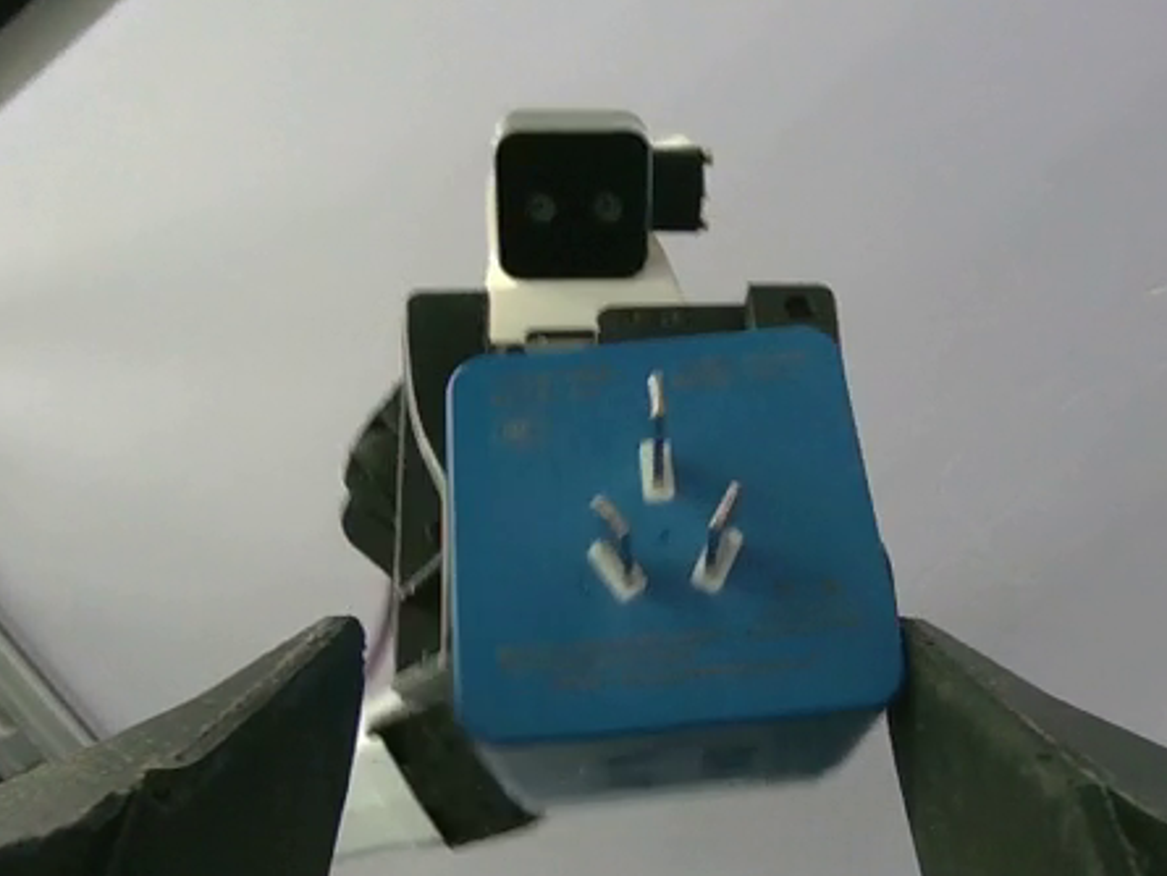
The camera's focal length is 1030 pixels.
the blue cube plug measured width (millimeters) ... 59
